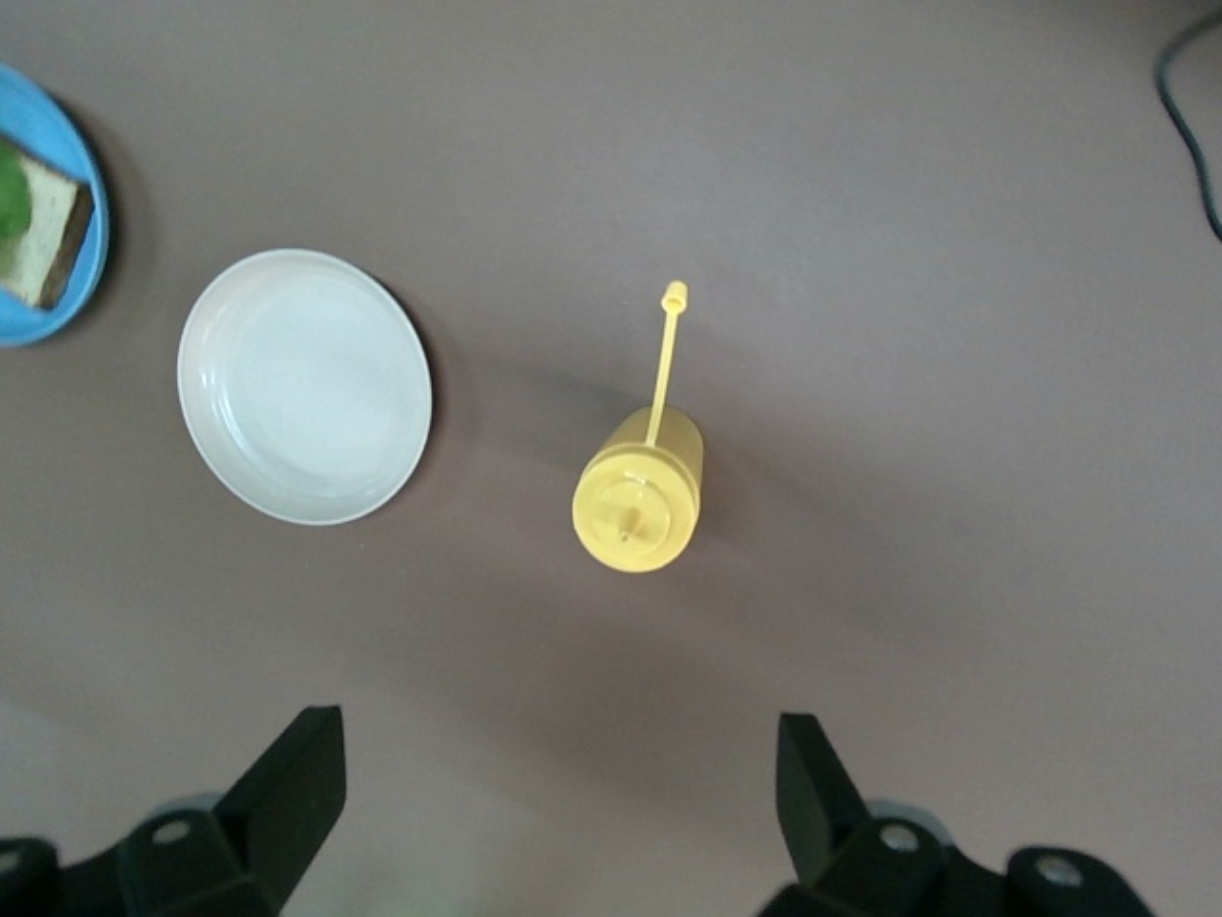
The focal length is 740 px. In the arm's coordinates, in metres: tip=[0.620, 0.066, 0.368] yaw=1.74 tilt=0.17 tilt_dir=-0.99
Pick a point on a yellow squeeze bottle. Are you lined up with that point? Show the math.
Yellow squeeze bottle: at (638, 488)
Spot straight below the gripper: (650, 513)
Gap right in the image ≈ -0.006 m
Gap up in the image ≈ 0.012 m
Image right, in the arm's axes = (cos(yaw), sin(yaw)) = (cos(1.74), sin(1.74)) = (-0.168, 0.986)
Image up, in the arm's axes = (-sin(yaw), cos(yaw)) = (-0.986, -0.168)
Move = gap right * image right + gap up * image up = -0.006 * (-0.168, 0.986) + 0.012 * (-0.986, -0.168) = (-0.011, -0.008) m
Goal = tip + move = (0.620, 0.066) + (-0.011, -0.008) = (0.609, 0.058) m
Distance to move = sqrt((-0.011)^2 + (-0.008)^2) = 0.014 m
Lined up (within 0.02 m)? 0.014 < 0.02, so yes
